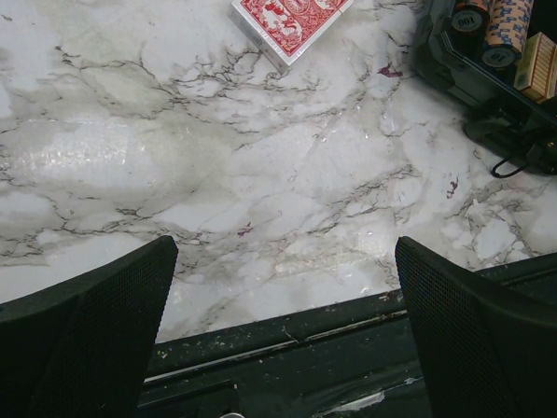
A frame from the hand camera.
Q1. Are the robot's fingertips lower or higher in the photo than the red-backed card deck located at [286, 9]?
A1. lower

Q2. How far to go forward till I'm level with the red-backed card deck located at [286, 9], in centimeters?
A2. 22.4 cm

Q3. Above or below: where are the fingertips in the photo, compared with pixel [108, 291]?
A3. above

